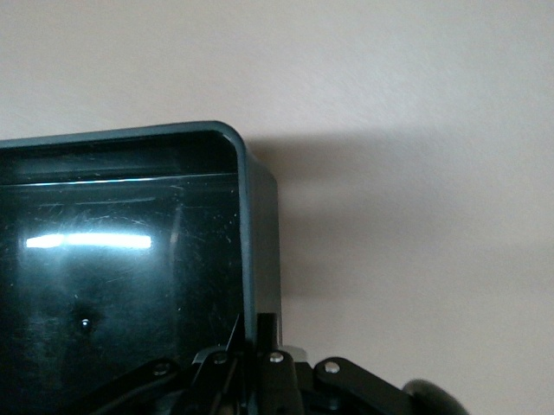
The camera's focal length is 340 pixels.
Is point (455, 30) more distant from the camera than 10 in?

Nope.

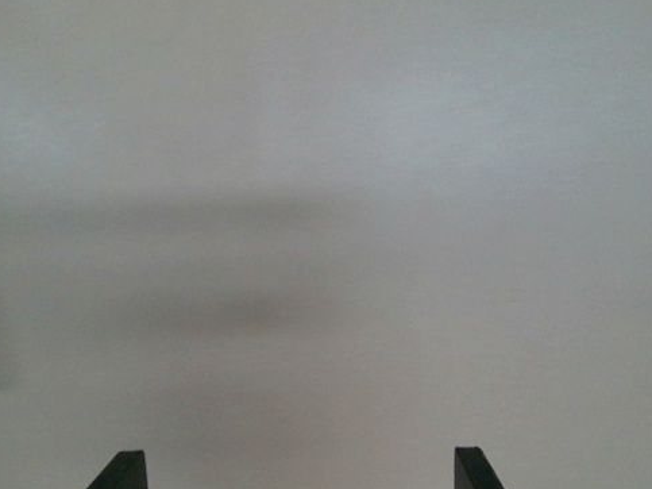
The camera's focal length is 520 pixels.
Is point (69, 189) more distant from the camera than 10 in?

Yep.

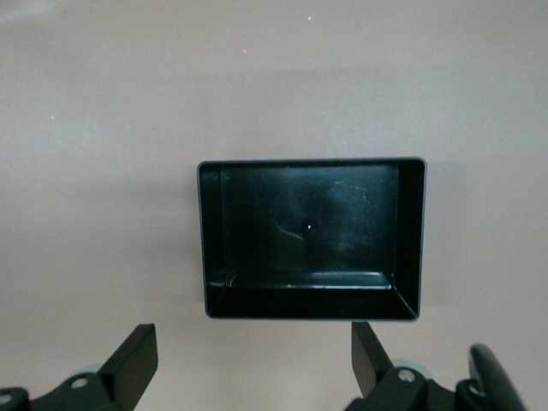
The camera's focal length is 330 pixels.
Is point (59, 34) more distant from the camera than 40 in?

Nope.

